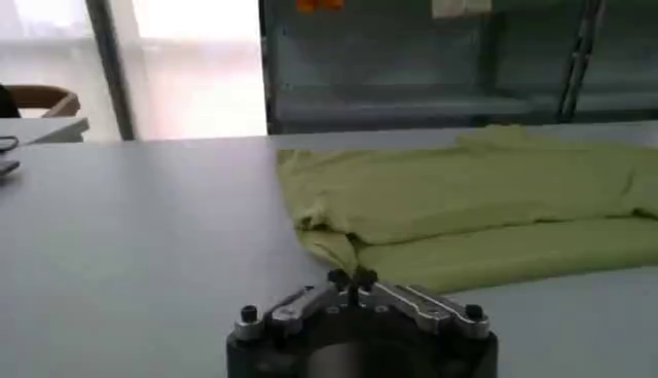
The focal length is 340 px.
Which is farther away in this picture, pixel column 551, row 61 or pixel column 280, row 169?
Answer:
Pixel column 551, row 61.
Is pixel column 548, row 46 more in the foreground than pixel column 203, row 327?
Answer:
No.
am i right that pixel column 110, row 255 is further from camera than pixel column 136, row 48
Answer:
No.
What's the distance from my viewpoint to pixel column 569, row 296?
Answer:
20.4 centimetres.
